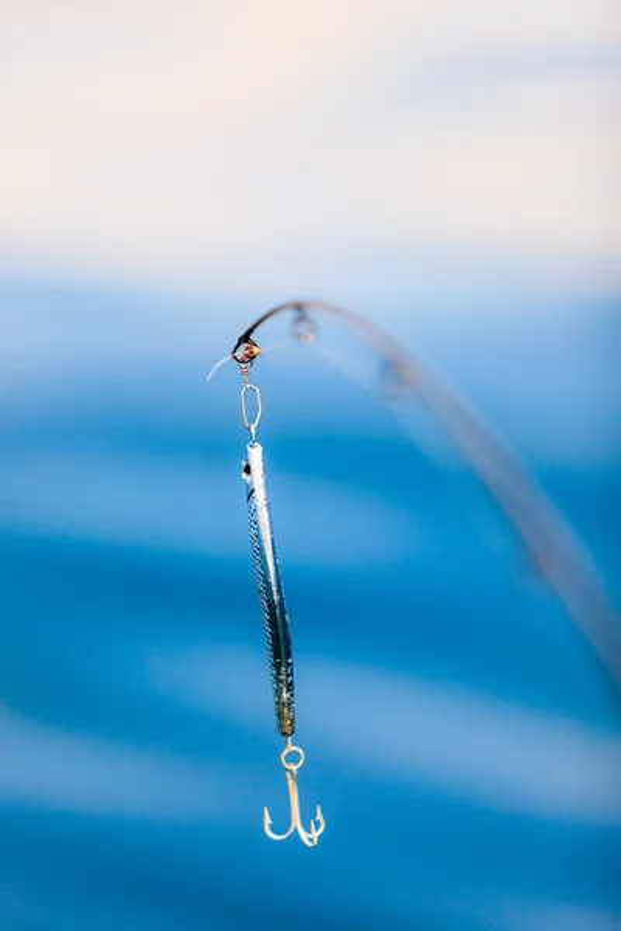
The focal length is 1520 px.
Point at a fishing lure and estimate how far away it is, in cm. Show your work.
Pixel: (270, 612)
Endpoints: (247, 346), (308, 844)
Size in the image = sqrt((308 - 247)**2 + (844 - 346)**2) = 502 px
Physical size ~ 14.0 cm
Distance from the camera = focal length * physical size / size in the image = 1520 * 14.0 / 502 = 42.4 cm
